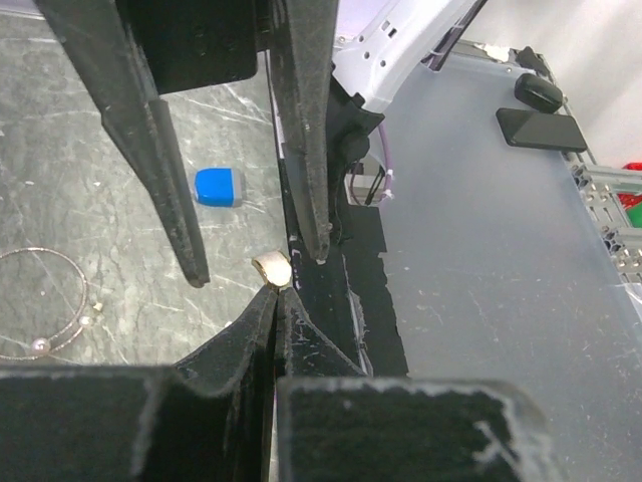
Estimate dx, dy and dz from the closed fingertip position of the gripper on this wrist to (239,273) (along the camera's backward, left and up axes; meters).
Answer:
(-0.322, 0.075, -0.017)

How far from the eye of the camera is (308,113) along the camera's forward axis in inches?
4.57

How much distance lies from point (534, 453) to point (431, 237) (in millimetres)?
560

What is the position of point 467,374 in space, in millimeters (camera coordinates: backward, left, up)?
(-497, -165, -151)

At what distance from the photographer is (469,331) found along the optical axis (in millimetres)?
525

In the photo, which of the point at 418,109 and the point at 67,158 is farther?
the point at 418,109

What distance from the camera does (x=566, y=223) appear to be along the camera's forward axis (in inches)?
26.59

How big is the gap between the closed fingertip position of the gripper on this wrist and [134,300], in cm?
32.5

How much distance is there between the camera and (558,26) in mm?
940

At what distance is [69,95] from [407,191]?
1.470ft

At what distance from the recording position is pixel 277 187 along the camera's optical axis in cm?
54.1

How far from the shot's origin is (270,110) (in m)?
0.60

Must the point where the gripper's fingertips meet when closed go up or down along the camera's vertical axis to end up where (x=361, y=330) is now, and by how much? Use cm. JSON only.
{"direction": "down", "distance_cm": 8.0}

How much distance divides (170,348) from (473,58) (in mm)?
734

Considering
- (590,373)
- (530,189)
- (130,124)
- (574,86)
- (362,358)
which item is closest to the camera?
(130,124)

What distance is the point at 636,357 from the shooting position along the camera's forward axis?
1.941 feet

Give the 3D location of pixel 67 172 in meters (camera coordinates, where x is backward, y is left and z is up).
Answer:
(-0.462, 0.281, 0.076)

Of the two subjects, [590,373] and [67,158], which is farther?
[590,373]

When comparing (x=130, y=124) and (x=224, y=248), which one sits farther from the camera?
(x=224, y=248)

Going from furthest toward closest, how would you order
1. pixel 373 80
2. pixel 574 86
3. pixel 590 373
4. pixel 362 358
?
pixel 574 86 > pixel 590 373 > pixel 362 358 > pixel 373 80

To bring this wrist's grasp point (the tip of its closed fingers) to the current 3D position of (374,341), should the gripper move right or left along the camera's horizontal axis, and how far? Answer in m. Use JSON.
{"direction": "right", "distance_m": 0.073}

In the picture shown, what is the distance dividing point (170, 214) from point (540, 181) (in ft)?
2.33

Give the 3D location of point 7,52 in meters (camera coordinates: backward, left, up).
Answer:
(-0.509, 0.388, 0.233)

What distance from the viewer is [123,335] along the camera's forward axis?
1.322 ft

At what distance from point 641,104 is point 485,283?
0.97m

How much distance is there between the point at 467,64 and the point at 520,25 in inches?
8.68

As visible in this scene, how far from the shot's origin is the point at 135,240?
1.480ft
